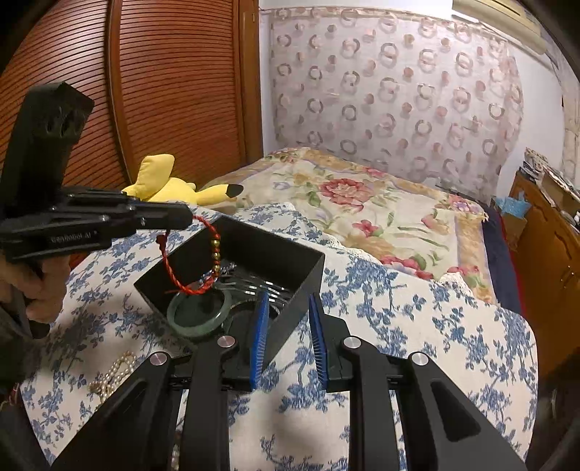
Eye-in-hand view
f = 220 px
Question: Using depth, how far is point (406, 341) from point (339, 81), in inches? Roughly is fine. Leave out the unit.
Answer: 79

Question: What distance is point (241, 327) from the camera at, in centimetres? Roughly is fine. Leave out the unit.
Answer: 9

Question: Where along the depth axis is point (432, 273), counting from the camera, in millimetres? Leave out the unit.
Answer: 580

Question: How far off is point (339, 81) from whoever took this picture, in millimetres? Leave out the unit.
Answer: 1490

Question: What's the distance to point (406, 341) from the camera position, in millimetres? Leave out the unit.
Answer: 176

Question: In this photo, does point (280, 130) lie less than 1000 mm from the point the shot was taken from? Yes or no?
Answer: no

